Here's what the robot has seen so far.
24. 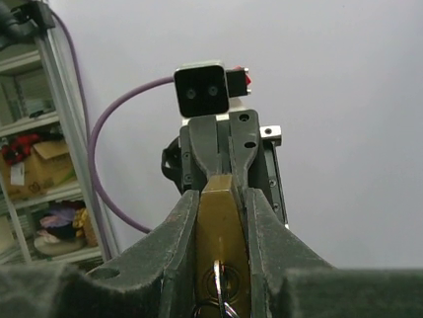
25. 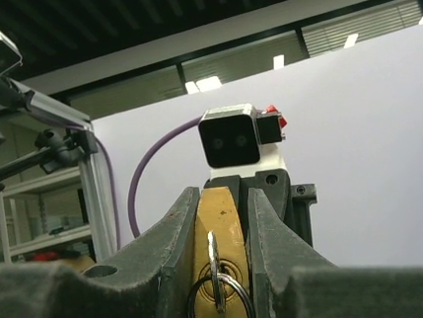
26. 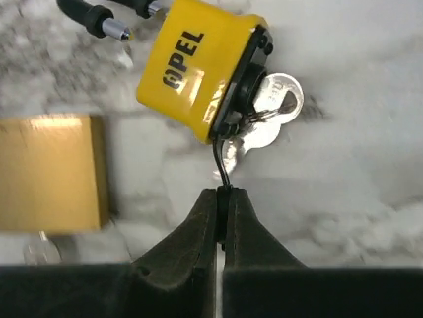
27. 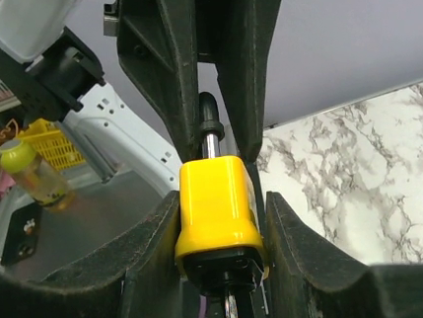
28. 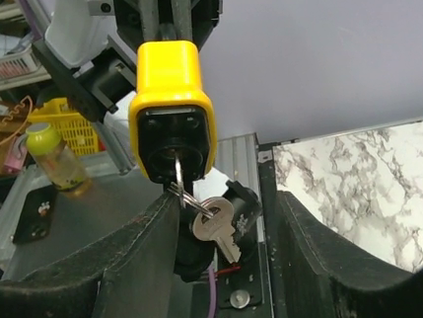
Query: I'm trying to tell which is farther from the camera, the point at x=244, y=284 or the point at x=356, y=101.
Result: point at x=356, y=101
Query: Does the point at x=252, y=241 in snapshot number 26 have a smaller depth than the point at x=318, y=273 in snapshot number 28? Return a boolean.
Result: False
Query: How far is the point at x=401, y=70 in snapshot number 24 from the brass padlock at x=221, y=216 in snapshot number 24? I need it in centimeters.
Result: 61.1
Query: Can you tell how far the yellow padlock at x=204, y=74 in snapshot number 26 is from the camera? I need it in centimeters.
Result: 13.6
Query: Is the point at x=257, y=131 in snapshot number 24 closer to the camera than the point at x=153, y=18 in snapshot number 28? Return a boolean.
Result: False
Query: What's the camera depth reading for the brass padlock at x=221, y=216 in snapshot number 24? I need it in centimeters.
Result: 11.3
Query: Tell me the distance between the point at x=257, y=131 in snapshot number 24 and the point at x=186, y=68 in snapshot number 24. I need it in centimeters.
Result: 8.4
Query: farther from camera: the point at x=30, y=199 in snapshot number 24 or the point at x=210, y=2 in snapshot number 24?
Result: point at x=30, y=199 in snapshot number 24
